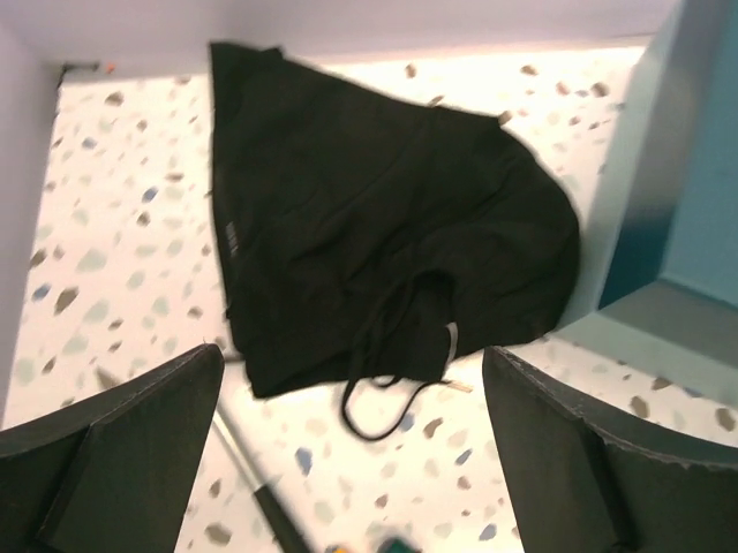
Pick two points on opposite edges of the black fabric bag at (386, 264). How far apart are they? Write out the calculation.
Actual size: about 32.2 cm
Opposite edges: (214, 210), (558, 318)
Size in pixels = sqrt((558 - 214)^2 + (318 - 210)^2) = 361 px
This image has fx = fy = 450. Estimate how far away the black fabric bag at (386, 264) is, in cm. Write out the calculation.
Distance from the camera = focal length * actual size / size in pixels = 450 * 32.2 / 361 = 40.1 cm
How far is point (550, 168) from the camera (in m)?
0.449
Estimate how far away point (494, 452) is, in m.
0.367
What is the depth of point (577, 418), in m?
0.086
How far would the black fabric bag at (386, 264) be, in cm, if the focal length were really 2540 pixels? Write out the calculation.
Distance from the camera = focal length * actual size / size in pixels = 2540 * 32.2 / 361 = 226.6 cm
